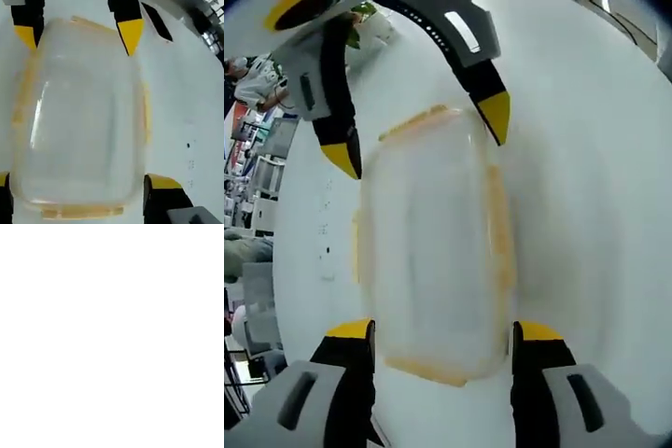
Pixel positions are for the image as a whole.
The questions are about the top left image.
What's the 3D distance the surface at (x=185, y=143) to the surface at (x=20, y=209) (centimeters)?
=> 30.1cm
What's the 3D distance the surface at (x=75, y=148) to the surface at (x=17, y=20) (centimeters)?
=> 13.0cm
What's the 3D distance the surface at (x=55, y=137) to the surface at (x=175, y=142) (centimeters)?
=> 22.9cm
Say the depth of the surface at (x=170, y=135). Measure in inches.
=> 10.6in
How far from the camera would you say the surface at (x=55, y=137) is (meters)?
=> 0.120m
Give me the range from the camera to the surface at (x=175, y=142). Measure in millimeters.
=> 273mm
